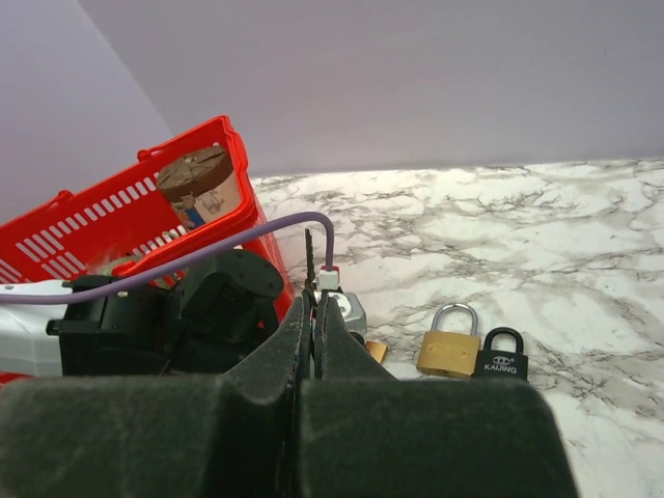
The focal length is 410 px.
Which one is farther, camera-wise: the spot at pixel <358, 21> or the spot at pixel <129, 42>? the spot at pixel <129, 42>
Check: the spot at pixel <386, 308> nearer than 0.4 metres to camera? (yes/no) no
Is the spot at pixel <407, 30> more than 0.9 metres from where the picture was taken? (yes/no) no
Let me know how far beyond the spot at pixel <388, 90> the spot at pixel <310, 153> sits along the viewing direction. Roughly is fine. about 0.18 metres
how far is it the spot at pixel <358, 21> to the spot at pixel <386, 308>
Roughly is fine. about 0.44 metres
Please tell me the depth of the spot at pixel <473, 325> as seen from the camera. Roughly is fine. about 0.50 metres
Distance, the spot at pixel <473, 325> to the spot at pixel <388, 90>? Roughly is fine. about 0.42 metres
